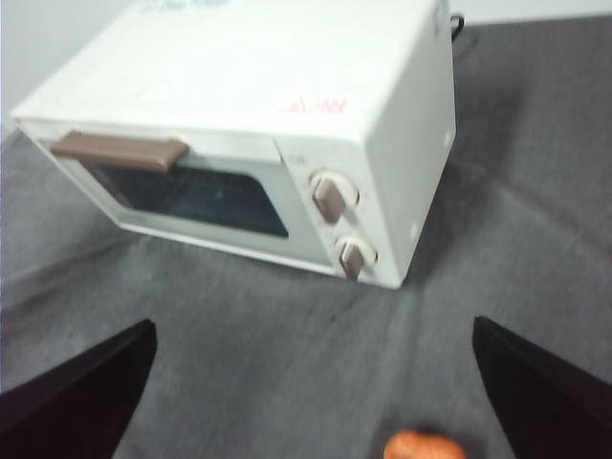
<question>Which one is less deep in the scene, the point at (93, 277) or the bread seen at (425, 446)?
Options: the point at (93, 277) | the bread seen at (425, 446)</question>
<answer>the bread seen at (425, 446)</answer>
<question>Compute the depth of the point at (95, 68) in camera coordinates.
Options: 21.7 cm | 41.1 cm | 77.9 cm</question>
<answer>41.1 cm</answer>
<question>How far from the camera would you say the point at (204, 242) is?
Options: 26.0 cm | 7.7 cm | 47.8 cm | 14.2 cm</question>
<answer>47.8 cm</answer>
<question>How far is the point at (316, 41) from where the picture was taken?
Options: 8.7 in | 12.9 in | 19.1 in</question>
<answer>12.9 in</answer>
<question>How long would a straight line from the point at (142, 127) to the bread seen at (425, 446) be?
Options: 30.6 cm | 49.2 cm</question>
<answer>30.6 cm</answer>
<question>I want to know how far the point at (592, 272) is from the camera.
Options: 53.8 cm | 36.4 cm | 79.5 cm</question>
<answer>36.4 cm</answer>
